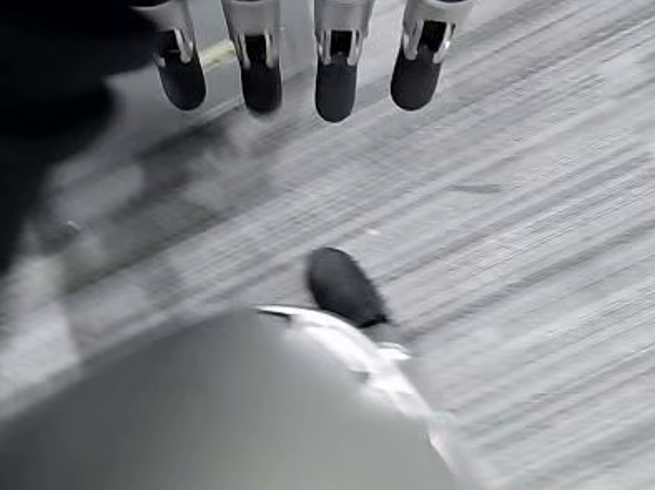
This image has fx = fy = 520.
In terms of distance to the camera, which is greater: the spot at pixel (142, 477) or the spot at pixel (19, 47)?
The spot at pixel (142, 477).

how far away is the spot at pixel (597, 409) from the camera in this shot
About 54.4 cm.

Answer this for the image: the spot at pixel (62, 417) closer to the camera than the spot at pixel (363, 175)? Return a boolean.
True

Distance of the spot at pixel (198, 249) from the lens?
About 55.6 cm.

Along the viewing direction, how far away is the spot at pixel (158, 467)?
About 11.3 cm.

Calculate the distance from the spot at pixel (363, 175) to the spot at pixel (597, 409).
About 33.0 cm.

